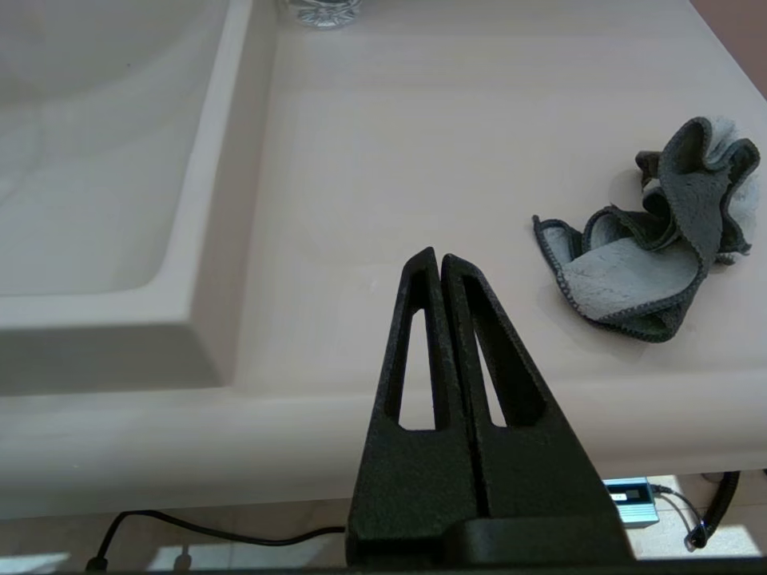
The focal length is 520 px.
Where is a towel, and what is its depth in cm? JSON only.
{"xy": [652, 247], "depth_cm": 26.1}
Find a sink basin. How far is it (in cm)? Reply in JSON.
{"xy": [36, 159], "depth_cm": 39.8}
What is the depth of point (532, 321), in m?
0.276
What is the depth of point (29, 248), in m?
0.339
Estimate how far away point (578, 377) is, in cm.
25.7
